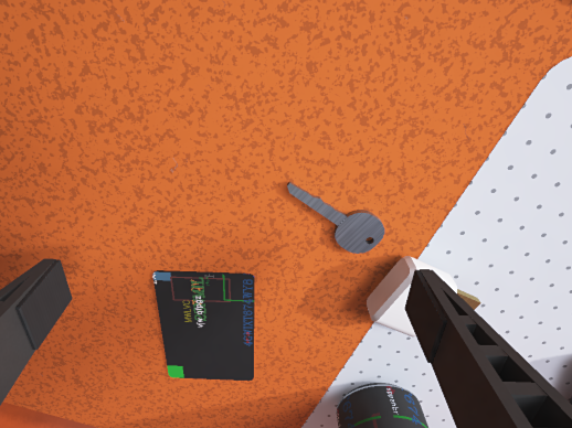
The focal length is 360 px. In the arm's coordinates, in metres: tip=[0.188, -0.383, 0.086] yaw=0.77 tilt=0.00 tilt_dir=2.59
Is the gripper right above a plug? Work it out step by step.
Plug: pixel (395, 292)
Where the gripper would land: (248, 196)
Gap right in the image: about 0.071 m
Gap up in the image: about -0.042 m
Image right, in the arm's axes = (cos(yaw), sin(yaw)) = (cos(0.77), sin(0.77)) = (0.718, 0.696)
Image up, in the arm's axes = (-sin(yaw), cos(yaw)) = (-0.696, 0.718)
Move = gap right * image right + gap up * image up = 0.071 * (0.718, 0.696) + (-0.042) * (-0.696, 0.718) = (0.080, 0.019) m
Goal = tip + move = (0.188, -0.383) + (0.080, 0.019) = (0.268, -0.364) m
Length of the move = sqrt(0.080^2 + 0.019^2) = 0.082 m
Lined up (within 0.02 m)? 0.082 >= 0.02, so no
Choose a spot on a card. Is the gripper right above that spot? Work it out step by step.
Card: pixel (207, 323)
Where the gripper would land: (248, 196)
Gap right in the image: about -0.024 m
Gap up in the image: about -0.082 m
Image right, in the arm's axes = (cos(yaw), sin(yaw)) = (cos(0.77), sin(0.77)) = (0.718, 0.696)
Image up, in the arm's axes = (-sin(yaw), cos(yaw)) = (-0.696, 0.718)
Move = gap right * image right + gap up * image up = -0.024 * (0.718, 0.696) + (-0.082) * (-0.696, 0.718) = (0.040, -0.076) m
Goal = tip + move = (0.188, -0.383) + (0.040, -0.076) = (0.228, -0.459) m
Length of the move = sqrt(0.040^2 + (-0.076)^2) = 0.086 m
Lined up (within 0.02 m)? 0.086 >= 0.02, so no
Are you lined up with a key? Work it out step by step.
Key: pixel (346, 224)
Where the gripper would land: (248, 196)
Gap right in the image: about 0.046 m
Gap up in the image: about -0.013 m
Image right, in the arm's axes = (cos(yaw), sin(yaw)) = (cos(0.77), sin(0.77)) = (0.718, 0.696)
Image up, in the arm's axes = (-sin(yaw), cos(yaw)) = (-0.696, 0.718)
Move = gap right * image right + gap up * image up = 0.046 * (0.718, 0.696) + (-0.013) * (-0.696, 0.718) = (0.042, 0.023) m
Goal = tip + move = (0.188, -0.383) + (0.042, 0.023) = (0.230, -0.360) m
Length of the move = sqrt(0.042^2 + 0.023^2) = 0.048 m
Lined up (within 0.02 m)? 0.048 >= 0.02, so no
